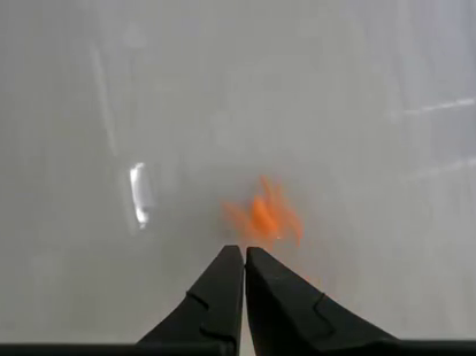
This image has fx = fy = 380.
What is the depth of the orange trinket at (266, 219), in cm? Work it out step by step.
Actual size ≈ 2.6 cm
Edges: (240, 238), (290, 203)
Apparent size = √((290 − 240)² + (238 − 203)²) = 61 px
Distance from the camera = focal length × actual size / apparent size = 380 × 2.6 / 61 = 16.2 cm
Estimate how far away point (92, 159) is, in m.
0.155
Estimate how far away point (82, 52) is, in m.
0.156
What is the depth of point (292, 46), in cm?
16.2
